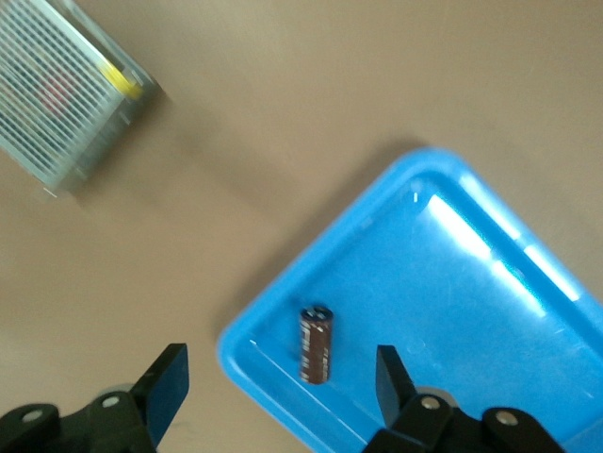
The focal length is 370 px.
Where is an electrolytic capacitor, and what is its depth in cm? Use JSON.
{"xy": [317, 343], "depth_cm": 29.9}
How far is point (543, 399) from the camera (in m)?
0.33
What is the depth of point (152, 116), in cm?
30.0
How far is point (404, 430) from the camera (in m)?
0.09
